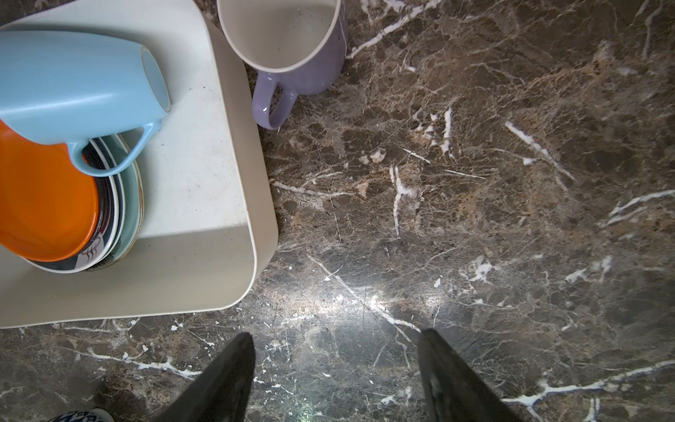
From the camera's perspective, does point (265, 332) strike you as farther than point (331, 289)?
Yes

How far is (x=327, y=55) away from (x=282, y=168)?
0.406 ft

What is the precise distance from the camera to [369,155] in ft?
0.818

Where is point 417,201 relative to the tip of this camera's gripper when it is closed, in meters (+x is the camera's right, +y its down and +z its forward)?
(0.086, -0.058, 0.157)

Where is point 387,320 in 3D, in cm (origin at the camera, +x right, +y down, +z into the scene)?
(5.9, 12.3, 28.0)

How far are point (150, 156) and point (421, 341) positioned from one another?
33.6 cm

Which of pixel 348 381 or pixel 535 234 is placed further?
pixel 348 381

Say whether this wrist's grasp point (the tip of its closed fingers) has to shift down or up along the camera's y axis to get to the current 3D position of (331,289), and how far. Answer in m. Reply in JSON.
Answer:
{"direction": "down", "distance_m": 0.040}

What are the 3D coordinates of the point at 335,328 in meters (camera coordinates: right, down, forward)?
(-0.003, 0.137, 0.291)

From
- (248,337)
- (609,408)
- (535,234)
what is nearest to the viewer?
(248,337)

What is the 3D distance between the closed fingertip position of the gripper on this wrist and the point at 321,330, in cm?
22.0

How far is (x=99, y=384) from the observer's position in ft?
1.199

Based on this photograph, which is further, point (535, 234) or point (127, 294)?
point (127, 294)

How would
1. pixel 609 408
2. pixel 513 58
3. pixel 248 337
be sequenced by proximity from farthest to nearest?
pixel 609 408
pixel 513 58
pixel 248 337

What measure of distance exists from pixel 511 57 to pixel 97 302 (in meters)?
0.494

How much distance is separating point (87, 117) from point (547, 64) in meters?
0.411

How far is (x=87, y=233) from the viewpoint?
0.262 metres

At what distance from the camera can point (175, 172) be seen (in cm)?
28.1

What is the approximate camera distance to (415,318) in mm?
275

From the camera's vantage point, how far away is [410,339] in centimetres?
28.0

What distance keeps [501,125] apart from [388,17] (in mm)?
145

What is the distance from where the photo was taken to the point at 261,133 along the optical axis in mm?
261

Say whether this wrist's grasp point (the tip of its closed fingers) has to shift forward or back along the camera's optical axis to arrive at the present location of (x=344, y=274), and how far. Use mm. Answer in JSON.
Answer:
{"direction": "forward", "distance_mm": 183}

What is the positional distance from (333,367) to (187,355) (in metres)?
0.208

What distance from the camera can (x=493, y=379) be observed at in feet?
0.904

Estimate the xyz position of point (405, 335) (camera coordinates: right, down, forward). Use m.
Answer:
(0.080, 0.140, 0.280)

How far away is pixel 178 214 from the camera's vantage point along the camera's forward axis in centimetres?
29.0
